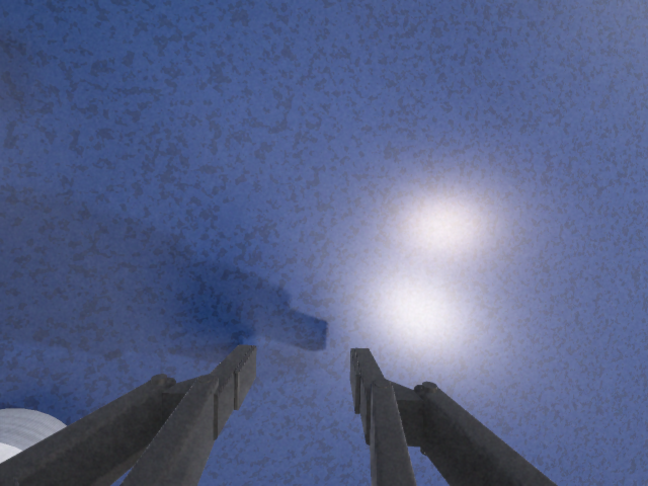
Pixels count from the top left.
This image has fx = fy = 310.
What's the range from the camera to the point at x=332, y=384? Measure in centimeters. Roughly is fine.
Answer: I'd say 16 centimeters.
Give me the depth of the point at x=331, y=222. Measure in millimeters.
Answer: The point at x=331, y=222 sits about 151 millimeters away.
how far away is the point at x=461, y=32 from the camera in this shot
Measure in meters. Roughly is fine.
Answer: Approximately 0.16 meters.
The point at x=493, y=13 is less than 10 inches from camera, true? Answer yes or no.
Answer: Yes.
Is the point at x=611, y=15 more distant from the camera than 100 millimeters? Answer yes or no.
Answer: Yes.
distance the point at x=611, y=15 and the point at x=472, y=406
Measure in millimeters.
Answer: Approximately 252 millimeters.
